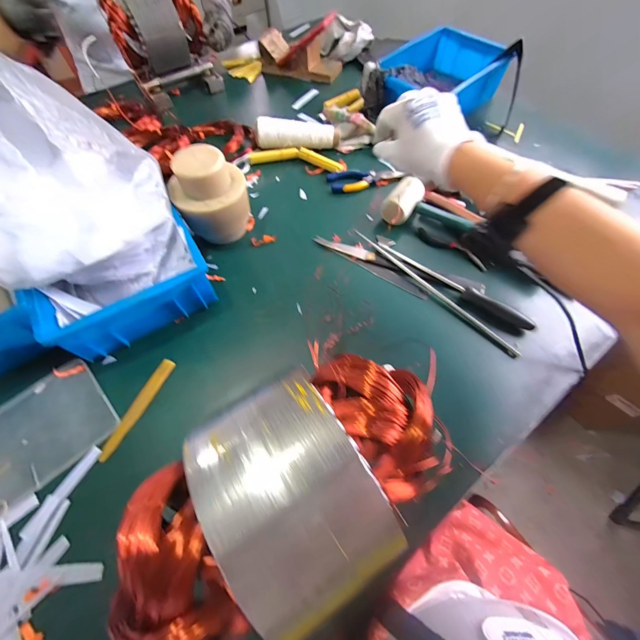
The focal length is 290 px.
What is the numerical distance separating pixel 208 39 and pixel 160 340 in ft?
2.640

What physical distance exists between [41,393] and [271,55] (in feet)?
2.961

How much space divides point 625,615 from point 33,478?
53.84 inches

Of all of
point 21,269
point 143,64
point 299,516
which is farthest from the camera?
point 143,64

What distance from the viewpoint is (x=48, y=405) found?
366 mm

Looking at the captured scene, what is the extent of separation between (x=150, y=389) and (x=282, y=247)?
0.942 ft

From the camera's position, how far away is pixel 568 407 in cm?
109.4

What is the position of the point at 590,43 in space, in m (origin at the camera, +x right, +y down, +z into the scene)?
(1.022, -1.043, 1.104)

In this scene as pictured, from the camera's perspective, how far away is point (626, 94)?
111.8 cm

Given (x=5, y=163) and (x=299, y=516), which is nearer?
(x=299, y=516)

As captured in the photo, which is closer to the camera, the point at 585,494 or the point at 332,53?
the point at 332,53

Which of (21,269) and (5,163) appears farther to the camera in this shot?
(21,269)

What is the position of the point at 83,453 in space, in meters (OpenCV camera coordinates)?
(-0.277, 0.157, 0.343)

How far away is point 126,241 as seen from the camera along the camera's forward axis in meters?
0.373

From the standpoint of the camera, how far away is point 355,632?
371mm

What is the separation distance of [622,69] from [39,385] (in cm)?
192.4

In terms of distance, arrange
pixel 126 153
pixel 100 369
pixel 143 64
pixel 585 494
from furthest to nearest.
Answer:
pixel 585 494 > pixel 143 64 > pixel 100 369 > pixel 126 153

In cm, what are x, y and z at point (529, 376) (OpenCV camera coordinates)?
(28.7, 7.8, 40.1)

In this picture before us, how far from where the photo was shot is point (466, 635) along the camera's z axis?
0.318 meters

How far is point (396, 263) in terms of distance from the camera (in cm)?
46.8

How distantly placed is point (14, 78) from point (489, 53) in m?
0.873

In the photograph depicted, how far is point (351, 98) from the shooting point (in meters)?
0.705

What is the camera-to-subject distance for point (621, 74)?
3.601 ft
